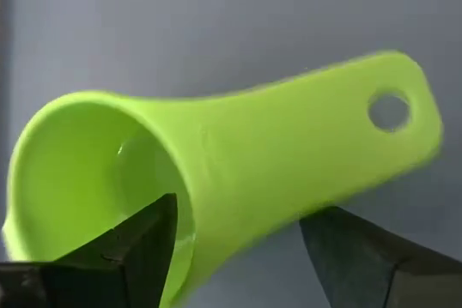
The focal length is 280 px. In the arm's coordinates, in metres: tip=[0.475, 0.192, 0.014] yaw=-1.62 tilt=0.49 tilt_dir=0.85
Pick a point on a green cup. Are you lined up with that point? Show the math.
Green cup: at (220, 163)
Spot straight below the gripper: (239, 205)
Offset right in the picture ≈ 0.008 m, ignoring height (the point only appears left of the landing spot because of the viewpoint)
Offset up in the picture ≈ 0.019 m
Picture right, in the arm's axes = (cos(yaw), sin(yaw)) = (cos(-1.62), sin(-1.62)) = (-0.049, -0.999)
Picture up, in the arm's axes = (-sin(yaw), cos(yaw)) = (0.999, -0.049)
Move = offset right × picture right + offset up × picture up = 0.008 × (-0.049, -0.999) + 0.019 × (0.999, -0.049) = (0.019, -0.009) m
Goal = tip + move = (0.475, 0.192) + (0.019, -0.009) = (0.494, 0.183) m
Length of the move = √(0.019² + (-0.009)²) = 0.021 m
Lined up (within 0.02 m)? 0.021 ≥ 0.02, so no
